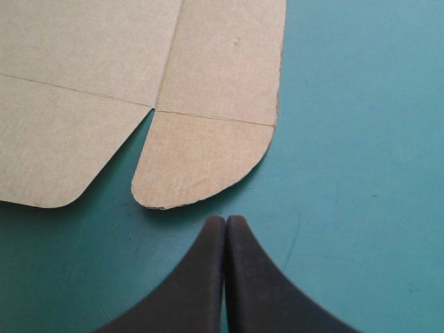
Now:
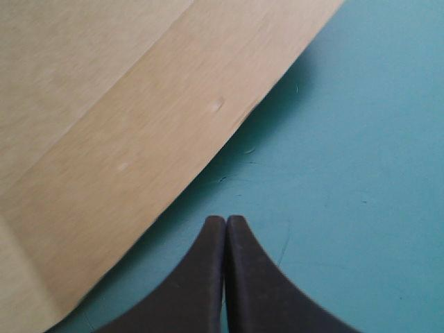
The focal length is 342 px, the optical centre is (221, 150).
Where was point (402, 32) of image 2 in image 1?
[413, 25]
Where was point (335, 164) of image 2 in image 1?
[345, 158]
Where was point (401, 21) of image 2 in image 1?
[412, 14]
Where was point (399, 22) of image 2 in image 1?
[411, 15]
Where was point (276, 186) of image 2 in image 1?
[286, 180]
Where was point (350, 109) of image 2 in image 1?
[361, 103]
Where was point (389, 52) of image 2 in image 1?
[400, 46]
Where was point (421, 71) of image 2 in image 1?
[433, 64]
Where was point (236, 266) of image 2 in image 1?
on the gripper
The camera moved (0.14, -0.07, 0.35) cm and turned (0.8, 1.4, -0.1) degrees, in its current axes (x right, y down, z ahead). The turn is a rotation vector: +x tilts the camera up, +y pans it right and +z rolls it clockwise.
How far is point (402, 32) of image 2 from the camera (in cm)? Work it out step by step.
In image 1: (413, 25)
Lens distortion: small
Without the rotation = (413, 25) rotated by (-0.8, -1.4, 0.1) degrees = (401, 32)
Shift in x = 401 - 402 = -1 px, too small to triangulate
Depth by eye ≈ 31.3 cm
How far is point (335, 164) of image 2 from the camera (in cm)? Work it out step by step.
In image 1: (345, 158)
Lens distortion: small
Without the rotation = (345, 158) rotated by (-0.8, -1.4, 0.1) degrees = (336, 163)
Shift in x = 336 - 335 = 1 px, too small to triangulate
Depth by eye ≈ 24.5 cm
